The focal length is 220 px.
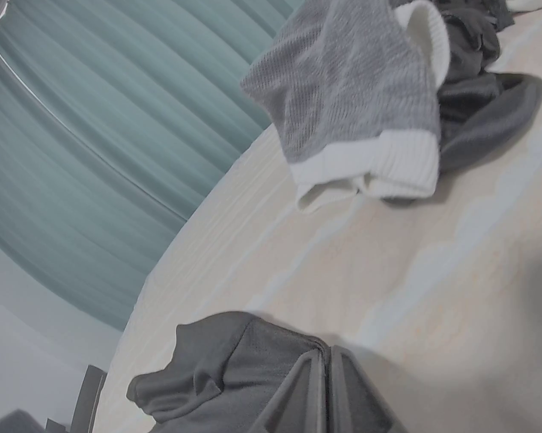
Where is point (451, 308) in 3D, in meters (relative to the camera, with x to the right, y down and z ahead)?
(0.061, 0.032, 0.057)

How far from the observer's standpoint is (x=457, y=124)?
0.256 feet

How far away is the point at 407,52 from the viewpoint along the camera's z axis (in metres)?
0.079

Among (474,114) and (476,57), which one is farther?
(476,57)

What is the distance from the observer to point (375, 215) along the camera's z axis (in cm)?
11.7

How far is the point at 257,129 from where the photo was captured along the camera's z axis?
1328mm

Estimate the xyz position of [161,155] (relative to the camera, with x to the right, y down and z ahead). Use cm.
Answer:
(-69.7, -38.0, 135.5)

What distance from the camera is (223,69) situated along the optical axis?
3.844 feet

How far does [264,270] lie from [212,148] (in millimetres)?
1317

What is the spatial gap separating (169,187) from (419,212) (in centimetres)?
155.5

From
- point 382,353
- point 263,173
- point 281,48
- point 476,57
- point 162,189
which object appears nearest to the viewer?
point 382,353

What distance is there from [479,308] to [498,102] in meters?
0.098

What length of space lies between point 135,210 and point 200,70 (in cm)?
98.9

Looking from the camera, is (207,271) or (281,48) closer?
(281,48)

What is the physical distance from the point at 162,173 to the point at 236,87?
0.693 metres

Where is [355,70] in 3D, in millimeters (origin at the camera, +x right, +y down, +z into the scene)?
(47, -90, 115)

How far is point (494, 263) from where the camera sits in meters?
0.051

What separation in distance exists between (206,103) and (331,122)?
1323 mm

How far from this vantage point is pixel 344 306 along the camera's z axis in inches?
3.79

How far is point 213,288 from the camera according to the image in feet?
0.817

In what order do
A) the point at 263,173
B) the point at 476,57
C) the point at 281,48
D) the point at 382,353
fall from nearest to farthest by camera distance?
1. the point at 382,353
2. the point at 476,57
3. the point at 281,48
4. the point at 263,173

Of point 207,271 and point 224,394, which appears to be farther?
point 207,271

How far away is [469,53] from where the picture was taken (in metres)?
0.093
